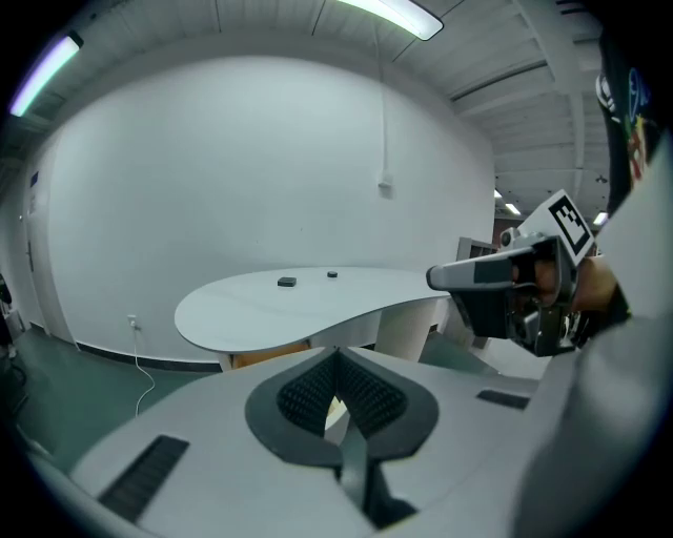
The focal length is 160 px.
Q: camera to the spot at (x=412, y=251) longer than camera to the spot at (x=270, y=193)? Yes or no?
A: Yes.
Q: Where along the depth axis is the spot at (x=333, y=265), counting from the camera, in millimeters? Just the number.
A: 995
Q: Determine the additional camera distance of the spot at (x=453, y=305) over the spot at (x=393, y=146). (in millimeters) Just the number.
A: 499
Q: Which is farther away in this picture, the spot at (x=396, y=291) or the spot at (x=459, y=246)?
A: spot at (x=459, y=246)
